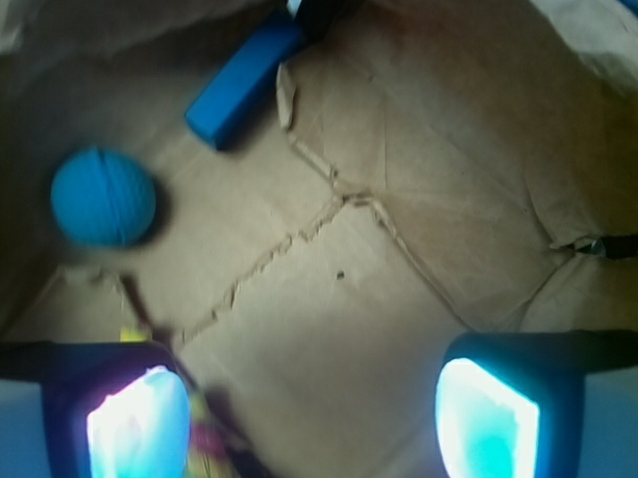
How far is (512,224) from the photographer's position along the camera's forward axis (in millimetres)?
148

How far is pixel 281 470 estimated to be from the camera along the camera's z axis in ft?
0.438

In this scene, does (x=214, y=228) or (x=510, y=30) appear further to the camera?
(x=214, y=228)

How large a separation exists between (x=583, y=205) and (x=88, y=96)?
200 mm

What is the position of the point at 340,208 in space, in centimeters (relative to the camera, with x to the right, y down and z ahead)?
(0.9, -1.3, 15.2)

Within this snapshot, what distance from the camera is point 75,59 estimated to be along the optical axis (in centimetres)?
12.1

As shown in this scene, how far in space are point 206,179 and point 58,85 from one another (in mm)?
69

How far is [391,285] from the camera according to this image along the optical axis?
14.5 centimetres

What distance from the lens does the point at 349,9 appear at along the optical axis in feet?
0.497

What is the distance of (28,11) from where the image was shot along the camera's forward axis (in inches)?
3.62

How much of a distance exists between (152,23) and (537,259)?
178mm

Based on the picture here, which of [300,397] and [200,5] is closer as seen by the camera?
[200,5]

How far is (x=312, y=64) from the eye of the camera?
0.531 feet

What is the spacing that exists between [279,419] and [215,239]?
0.081 meters

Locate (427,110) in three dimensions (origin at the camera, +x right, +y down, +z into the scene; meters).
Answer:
(0.050, -0.058, 0.158)

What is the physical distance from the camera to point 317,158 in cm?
15.6

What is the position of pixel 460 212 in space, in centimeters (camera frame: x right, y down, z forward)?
(6.1, -1.1, 15.0)

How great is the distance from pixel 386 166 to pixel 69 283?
15.4 centimetres

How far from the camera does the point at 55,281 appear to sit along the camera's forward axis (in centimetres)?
14.7

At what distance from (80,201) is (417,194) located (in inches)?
5.37
